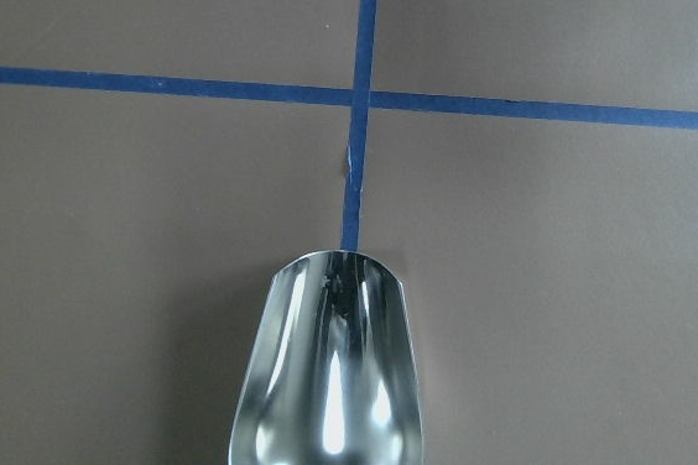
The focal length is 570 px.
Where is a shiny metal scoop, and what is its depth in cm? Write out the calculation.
Location: (331, 381)
Edge pixels: (251, 358), (412, 358)
Span in the image = 412 - 251 = 161 px
True span ≈ 8.7 cm
Distance = focal length × true span / span in the image = 570 × 8.7 / 161 = 30.8 cm
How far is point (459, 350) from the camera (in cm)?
32.8
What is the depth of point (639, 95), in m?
0.335
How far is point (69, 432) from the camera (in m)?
0.327
